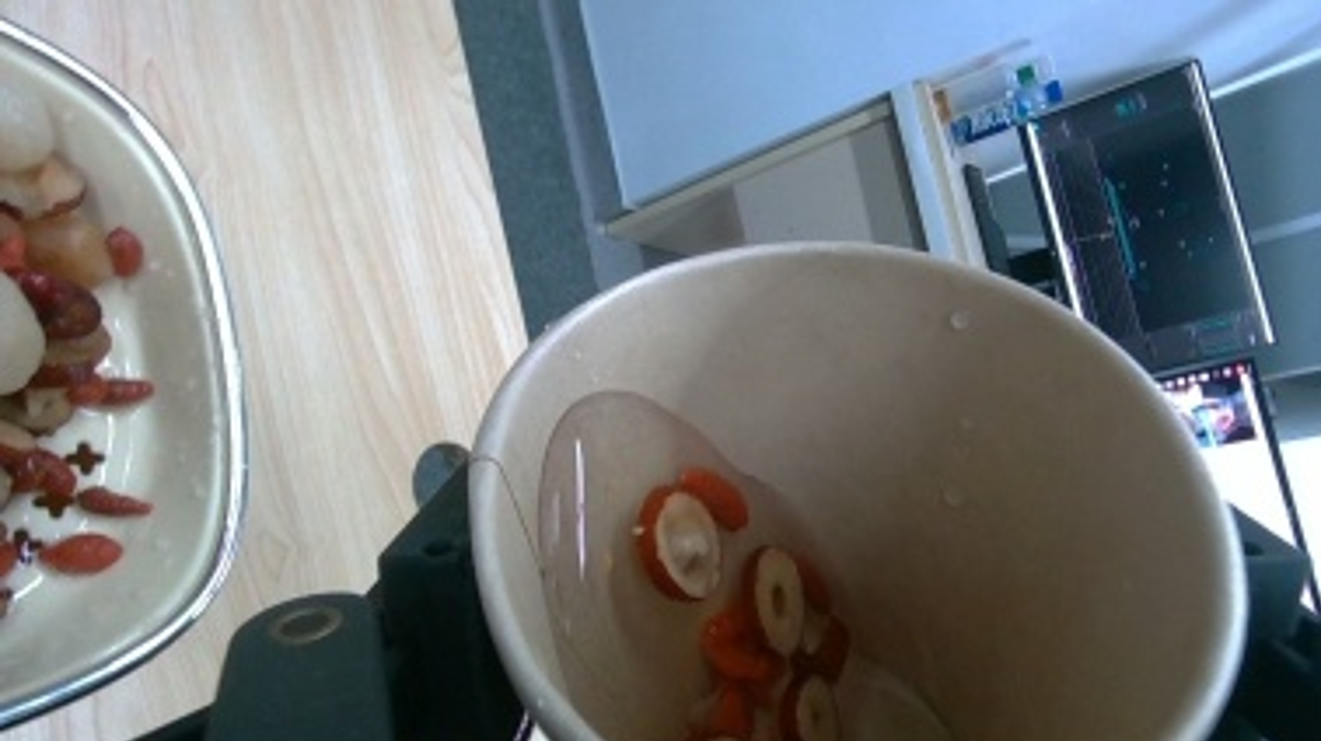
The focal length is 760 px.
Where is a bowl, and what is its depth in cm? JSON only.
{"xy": [927, 421], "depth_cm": 11.3}
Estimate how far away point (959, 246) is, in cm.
136.2
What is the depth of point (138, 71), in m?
0.30
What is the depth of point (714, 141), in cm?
153.7
